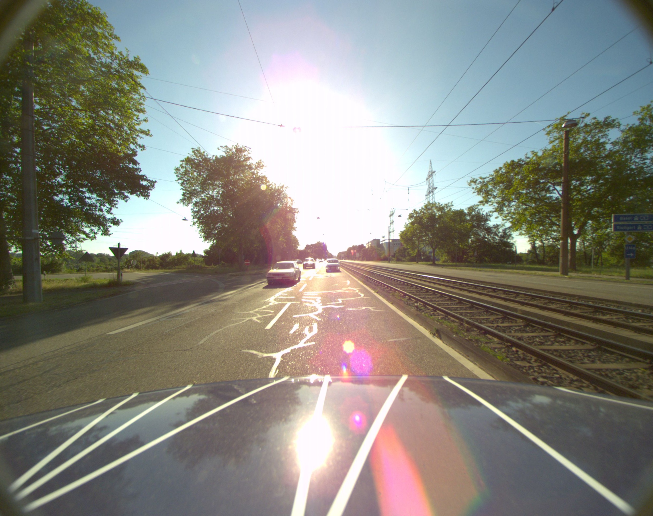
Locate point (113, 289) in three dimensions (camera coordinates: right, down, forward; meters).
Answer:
(-15.44, 2.08, 16.53)

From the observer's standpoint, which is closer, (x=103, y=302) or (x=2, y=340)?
(x=2, y=340)

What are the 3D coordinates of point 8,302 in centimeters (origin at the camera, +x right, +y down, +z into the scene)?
(-1543, 201, 1107)

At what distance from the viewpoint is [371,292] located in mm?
10592

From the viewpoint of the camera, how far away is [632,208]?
1639 centimetres

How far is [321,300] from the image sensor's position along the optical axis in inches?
355

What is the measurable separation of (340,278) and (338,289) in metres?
6.50

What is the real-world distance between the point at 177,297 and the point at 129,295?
4.09 metres

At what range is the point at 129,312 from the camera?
809 centimetres

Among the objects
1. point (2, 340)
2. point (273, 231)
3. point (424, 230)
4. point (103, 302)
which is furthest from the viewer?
point (424, 230)

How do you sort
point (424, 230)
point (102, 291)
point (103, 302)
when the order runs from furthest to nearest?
point (424, 230), point (102, 291), point (103, 302)

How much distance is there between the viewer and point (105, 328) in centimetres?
611

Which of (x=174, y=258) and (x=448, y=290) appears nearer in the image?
(x=448, y=290)

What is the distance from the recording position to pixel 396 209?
19308 millimetres

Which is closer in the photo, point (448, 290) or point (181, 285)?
point (448, 290)

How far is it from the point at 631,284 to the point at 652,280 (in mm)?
5720

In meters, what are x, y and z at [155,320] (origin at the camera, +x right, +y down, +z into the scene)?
(-5.12, 1.78, 6.82)

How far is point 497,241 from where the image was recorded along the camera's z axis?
5924cm

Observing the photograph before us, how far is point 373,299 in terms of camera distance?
9.06 metres

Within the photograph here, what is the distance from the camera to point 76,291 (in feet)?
50.0

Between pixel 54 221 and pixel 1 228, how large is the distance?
3495 mm

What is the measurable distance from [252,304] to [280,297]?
1.44 meters

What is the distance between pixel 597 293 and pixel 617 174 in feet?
42.5
